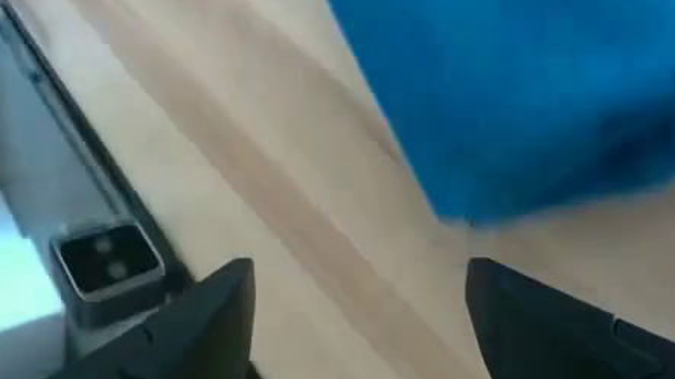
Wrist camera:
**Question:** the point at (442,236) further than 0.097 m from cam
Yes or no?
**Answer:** Yes.

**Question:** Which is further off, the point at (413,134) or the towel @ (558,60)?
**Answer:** The point at (413,134).

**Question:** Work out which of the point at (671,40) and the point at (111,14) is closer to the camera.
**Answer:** The point at (671,40).

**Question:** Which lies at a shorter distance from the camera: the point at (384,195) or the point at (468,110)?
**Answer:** The point at (468,110).

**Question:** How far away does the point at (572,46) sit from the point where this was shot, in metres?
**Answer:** 0.104 m.

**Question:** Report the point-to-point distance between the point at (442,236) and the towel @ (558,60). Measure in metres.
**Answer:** 0.057 m.

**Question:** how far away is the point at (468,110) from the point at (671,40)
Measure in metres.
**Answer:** 0.041 m.

